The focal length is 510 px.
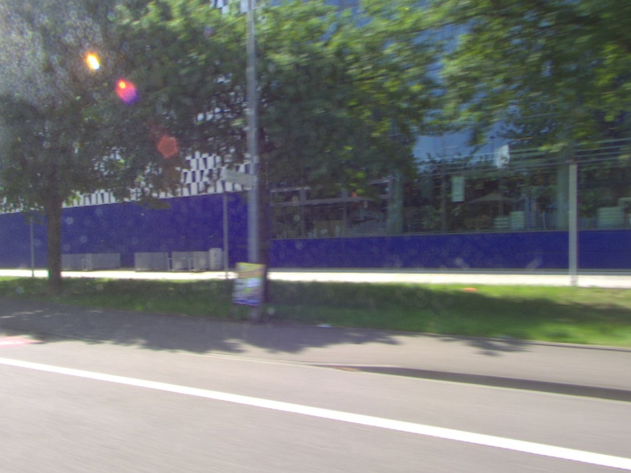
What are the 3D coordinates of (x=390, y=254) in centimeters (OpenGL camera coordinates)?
(394, -97, -2819)

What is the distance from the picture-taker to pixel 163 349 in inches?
347

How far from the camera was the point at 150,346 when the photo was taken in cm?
901

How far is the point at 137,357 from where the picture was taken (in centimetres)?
799

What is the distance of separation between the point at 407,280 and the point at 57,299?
45.1 ft

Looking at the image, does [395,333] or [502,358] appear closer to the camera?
[502,358]

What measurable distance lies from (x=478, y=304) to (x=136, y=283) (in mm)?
15676

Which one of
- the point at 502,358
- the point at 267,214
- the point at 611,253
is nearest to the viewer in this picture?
the point at 502,358

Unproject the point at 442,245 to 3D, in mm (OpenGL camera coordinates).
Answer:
(6368, -474, -27007)

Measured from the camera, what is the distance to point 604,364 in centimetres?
711

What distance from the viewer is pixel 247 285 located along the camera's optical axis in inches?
432

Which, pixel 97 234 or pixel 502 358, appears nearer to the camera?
pixel 502 358

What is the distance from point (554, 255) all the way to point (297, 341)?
1933 cm

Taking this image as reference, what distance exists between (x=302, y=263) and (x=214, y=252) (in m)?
5.51

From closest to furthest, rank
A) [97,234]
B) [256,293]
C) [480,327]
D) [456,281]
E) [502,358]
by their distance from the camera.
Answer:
[502,358], [480,327], [256,293], [456,281], [97,234]

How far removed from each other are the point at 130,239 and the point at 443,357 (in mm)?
33057

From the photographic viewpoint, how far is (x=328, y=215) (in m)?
44.6

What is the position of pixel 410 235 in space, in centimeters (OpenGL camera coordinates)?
(493, 1, -2778)

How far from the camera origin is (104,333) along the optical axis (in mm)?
10321

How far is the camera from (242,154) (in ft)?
60.6

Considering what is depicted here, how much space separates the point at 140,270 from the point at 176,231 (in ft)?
13.0

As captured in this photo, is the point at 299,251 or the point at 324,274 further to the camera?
the point at 299,251

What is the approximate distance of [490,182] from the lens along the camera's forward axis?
127 feet
